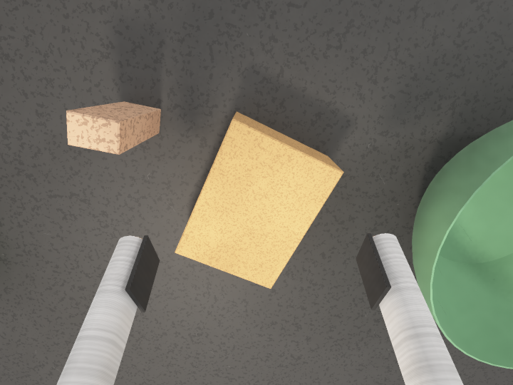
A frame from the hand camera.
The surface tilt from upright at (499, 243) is 90 deg.
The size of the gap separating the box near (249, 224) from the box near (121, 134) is 4.3 cm.
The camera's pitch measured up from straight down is 22 deg.
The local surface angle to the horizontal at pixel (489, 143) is 73 deg.
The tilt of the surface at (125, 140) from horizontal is 90 deg.
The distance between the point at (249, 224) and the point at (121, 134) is 9.0 cm.
